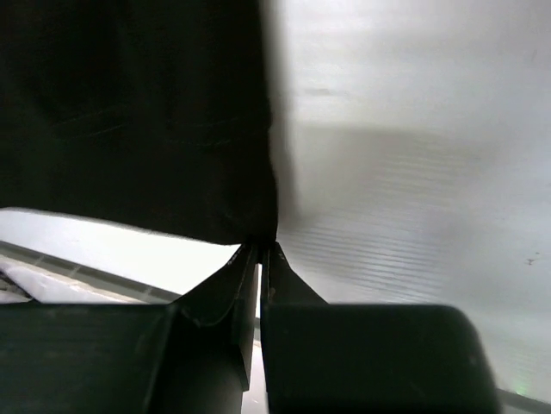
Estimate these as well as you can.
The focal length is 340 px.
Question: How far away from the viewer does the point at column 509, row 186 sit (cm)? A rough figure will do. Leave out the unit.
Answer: 10

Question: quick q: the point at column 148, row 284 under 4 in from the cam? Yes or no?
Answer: No.

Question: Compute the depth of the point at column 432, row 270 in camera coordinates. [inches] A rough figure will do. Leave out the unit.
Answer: 5

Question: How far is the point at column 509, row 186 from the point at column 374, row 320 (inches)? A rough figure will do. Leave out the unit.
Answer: 3

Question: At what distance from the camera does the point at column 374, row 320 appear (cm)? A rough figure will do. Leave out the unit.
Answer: 3

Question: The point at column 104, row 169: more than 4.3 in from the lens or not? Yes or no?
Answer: Yes.

